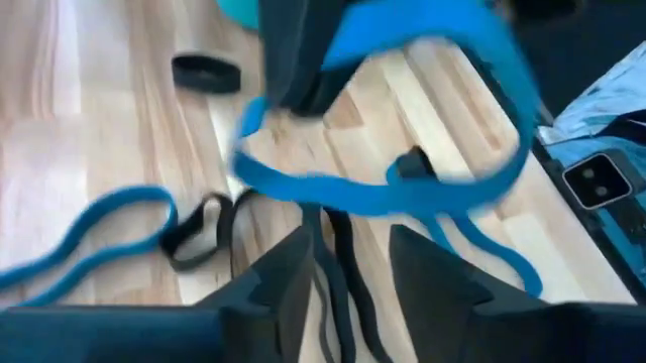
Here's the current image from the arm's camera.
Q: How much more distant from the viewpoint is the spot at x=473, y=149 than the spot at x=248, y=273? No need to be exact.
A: Roughly 257mm.
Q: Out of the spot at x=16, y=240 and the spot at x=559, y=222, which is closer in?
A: The spot at x=16, y=240.
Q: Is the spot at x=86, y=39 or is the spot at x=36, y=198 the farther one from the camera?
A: The spot at x=86, y=39.
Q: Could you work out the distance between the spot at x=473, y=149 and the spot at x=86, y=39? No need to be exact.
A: Roughly 362mm.
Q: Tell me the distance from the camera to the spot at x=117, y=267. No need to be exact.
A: Roughly 195mm.
